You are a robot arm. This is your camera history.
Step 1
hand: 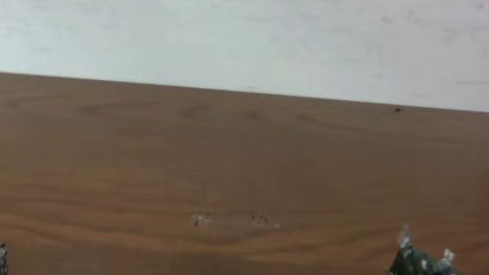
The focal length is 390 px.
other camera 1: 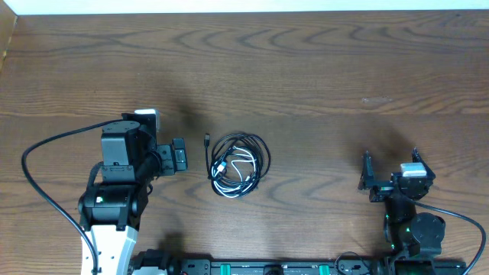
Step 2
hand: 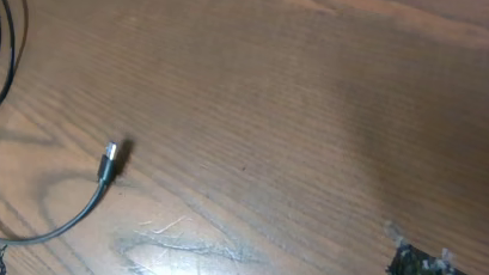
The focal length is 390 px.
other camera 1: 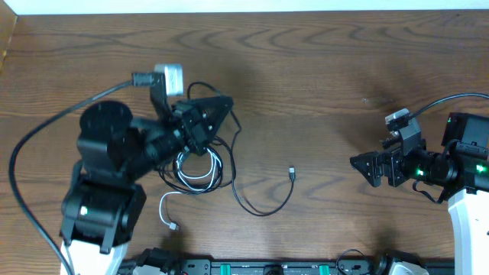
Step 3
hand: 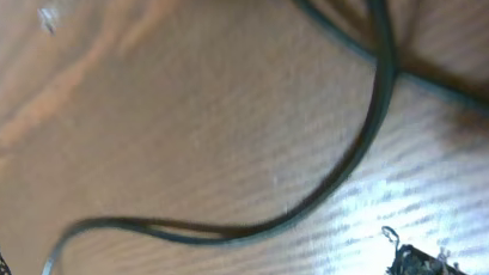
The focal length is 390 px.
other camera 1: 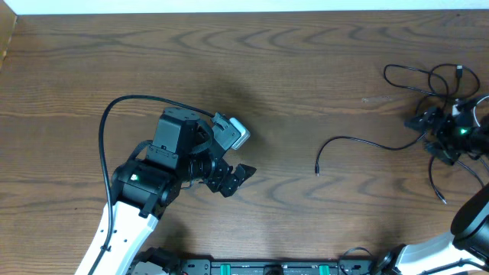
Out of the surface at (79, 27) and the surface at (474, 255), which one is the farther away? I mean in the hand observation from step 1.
The surface at (79, 27)
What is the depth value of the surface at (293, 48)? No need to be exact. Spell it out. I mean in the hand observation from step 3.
One hundred forty-two millimetres
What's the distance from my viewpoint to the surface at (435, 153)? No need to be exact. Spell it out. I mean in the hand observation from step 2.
Two hundred fifty-nine millimetres
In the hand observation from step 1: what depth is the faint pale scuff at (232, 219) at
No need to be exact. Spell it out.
Three hundred sixty-four millimetres
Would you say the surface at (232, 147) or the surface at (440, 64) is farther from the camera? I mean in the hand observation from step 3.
The surface at (232, 147)
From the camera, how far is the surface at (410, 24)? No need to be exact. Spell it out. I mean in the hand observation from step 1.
Six hundred two millimetres
